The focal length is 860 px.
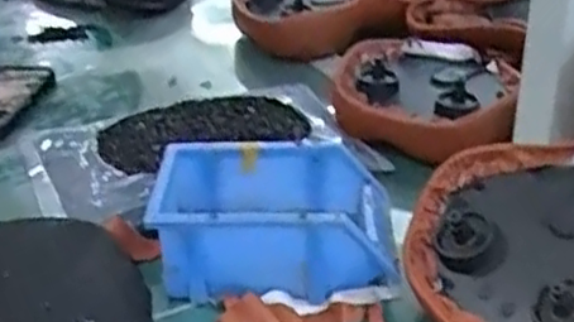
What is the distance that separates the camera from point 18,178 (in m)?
0.833

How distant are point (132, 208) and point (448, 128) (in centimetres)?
30.1

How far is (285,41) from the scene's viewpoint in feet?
3.730

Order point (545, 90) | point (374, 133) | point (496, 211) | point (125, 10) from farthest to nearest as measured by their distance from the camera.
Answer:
point (125, 10)
point (374, 133)
point (545, 90)
point (496, 211)

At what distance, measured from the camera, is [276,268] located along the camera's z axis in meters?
0.625

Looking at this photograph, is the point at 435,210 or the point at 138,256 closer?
the point at 435,210

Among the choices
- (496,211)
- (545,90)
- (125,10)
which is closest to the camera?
(496,211)

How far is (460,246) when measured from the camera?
0.600 m

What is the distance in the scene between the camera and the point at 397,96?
0.890 meters

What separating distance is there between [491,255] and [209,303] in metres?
0.207

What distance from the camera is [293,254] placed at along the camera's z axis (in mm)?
619

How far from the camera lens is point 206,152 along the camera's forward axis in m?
0.711

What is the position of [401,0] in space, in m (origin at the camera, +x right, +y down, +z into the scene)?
(0.147, -0.207, 1.122)

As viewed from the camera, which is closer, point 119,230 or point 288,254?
point 288,254

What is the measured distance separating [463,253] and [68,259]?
0.953ft

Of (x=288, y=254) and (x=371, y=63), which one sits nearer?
(x=288, y=254)

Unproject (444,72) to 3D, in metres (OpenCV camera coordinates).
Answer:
(0.161, -0.091, 0.895)

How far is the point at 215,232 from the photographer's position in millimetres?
616

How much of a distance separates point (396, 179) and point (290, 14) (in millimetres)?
359

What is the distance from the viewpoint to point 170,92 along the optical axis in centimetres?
105.5

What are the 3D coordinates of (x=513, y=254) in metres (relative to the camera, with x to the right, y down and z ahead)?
(0.152, 0.063, 0.590)

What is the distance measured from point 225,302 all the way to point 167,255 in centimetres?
5.4

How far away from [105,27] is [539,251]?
83.1 centimetres
